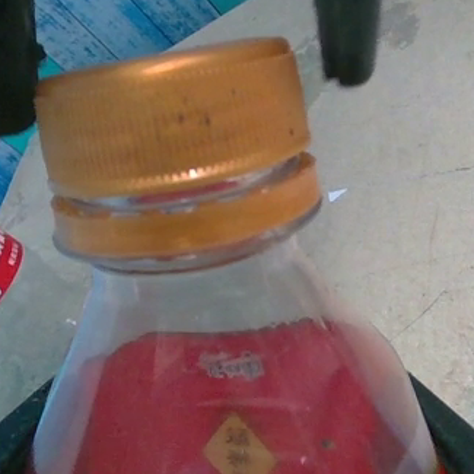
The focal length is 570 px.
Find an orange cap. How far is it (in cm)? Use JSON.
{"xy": [188, 118], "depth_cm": 5.2}
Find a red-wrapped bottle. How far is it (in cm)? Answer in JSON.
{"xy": [228, 413], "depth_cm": 6.0}
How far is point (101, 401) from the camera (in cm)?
6.5
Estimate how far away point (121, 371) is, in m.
0.065
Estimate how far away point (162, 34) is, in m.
0.763
